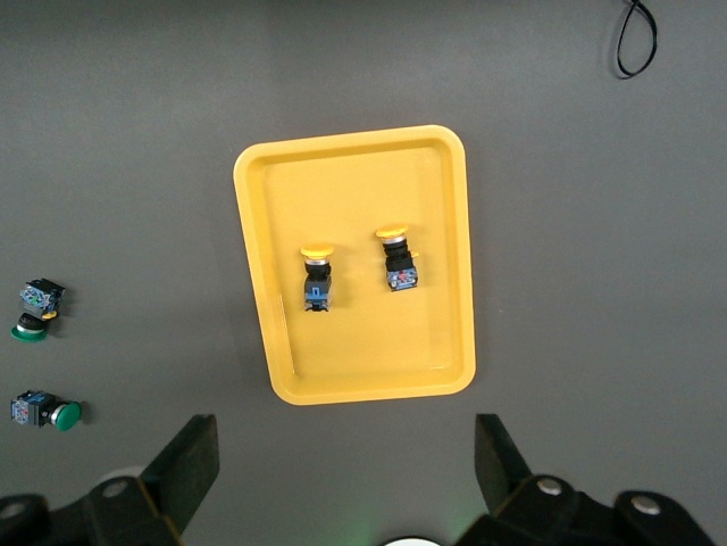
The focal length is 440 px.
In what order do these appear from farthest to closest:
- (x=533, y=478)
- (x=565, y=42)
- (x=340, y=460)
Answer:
(x=340, y=460) > (x=565, y=42) > (x=533, y=478)

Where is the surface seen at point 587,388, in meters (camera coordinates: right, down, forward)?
(0.300, 0.154, 0.592)

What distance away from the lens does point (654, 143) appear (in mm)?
505

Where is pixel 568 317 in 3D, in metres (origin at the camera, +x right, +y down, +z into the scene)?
(0.261, 0.056, 0.567)

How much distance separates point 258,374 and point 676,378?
566 millimetres

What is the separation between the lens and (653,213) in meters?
0.527

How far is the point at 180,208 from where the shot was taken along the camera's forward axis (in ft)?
1.805

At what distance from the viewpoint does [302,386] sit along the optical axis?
0.600 m

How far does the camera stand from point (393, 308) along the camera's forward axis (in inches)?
22.57

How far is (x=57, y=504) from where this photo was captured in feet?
2.249

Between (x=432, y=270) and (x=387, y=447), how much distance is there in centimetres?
27.0

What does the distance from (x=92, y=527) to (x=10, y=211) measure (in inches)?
24.76

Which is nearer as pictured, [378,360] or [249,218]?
[249,218]

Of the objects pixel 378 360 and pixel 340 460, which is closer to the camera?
pixel 378 360

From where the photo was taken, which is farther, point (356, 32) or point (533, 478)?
point (356, 32)

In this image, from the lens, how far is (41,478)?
0.673 metres

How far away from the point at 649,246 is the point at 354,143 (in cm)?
38.1

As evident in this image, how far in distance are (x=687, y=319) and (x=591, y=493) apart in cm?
28.6

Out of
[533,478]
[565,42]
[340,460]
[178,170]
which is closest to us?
[533,478]

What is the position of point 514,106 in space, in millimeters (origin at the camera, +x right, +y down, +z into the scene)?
(169, -193, 501)

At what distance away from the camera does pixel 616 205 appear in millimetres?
526

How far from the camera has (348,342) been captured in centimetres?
58.9

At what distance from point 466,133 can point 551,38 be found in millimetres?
134
